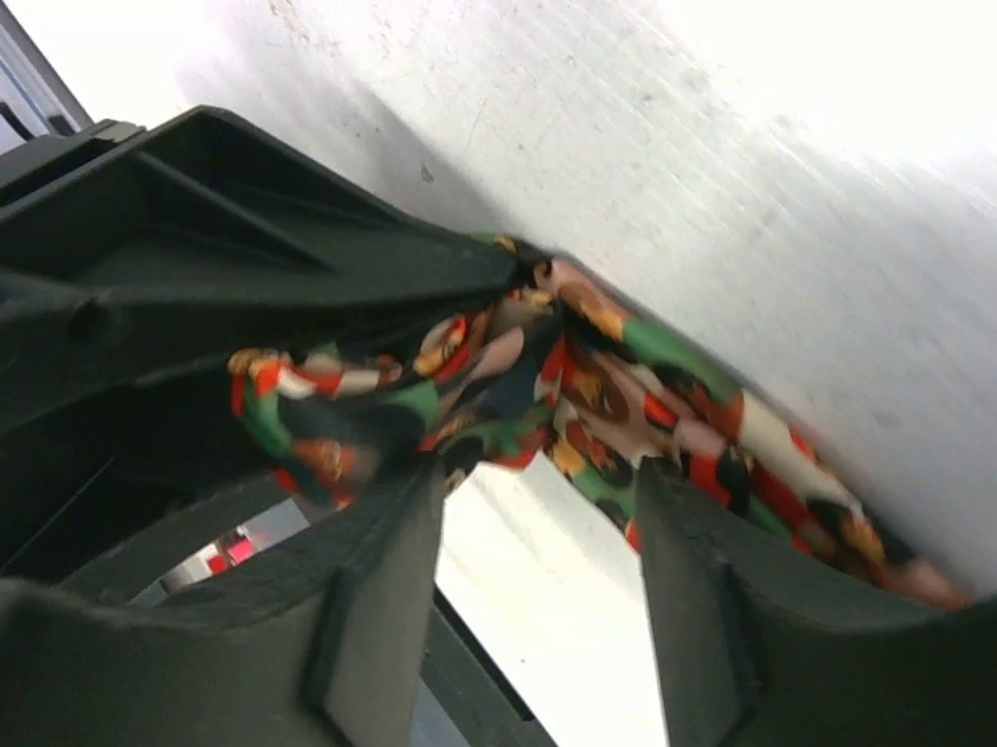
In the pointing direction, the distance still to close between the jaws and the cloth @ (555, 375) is 0.02 metres.
